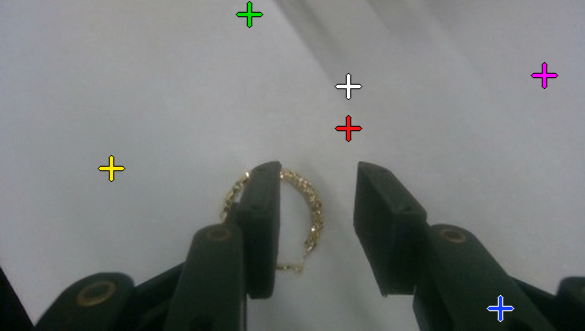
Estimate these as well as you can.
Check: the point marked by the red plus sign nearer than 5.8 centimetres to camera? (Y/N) N
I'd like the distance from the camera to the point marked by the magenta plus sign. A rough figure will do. 15 centimetres
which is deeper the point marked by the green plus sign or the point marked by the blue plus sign The point marked by the green plus sign
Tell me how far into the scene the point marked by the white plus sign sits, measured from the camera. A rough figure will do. 14 centimetres
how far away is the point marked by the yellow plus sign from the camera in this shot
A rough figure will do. 13 centimetres
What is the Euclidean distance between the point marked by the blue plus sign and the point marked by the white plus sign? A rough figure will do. 11 centimetres
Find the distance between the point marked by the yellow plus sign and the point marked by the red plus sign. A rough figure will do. 11 centimetres
